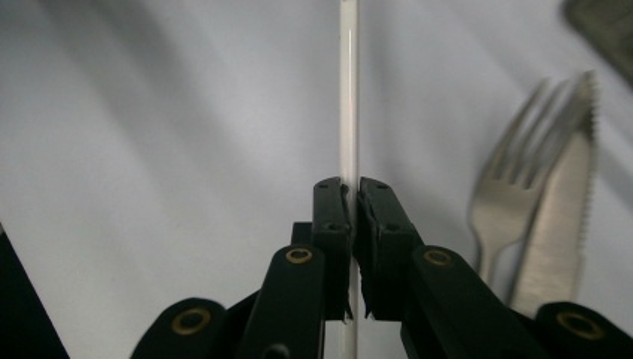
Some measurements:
Determine the distance from the serrated knife @ column 560, row 202 to the fork @ column 509, row 180.
0.8 inches.
Determine the distance from the spot at column 397, row 232 to the spot at column 73, row 274.
6.2 inches.
Determine the distance from the spot at column 266, row 135 to the spot at column 17, row 234.
5.2 inches.
Determine the distance from the spot at column 453, row 115 to the spot at column 76, row 344.
7.8 inches.
Estimate how far from the lens the fork @ column 509, row 180 is.
5.0 inches.
What distance separates the serrated knife @ column 560, row 202 from the camera?
5.0 inches.
From the camera, how far is the spot at column 541, row 293?
4.9 inches.
I need to know: is the spot at column 397, row 232 nearer the camera than the spot at column 17, row 234 is?
Yes.
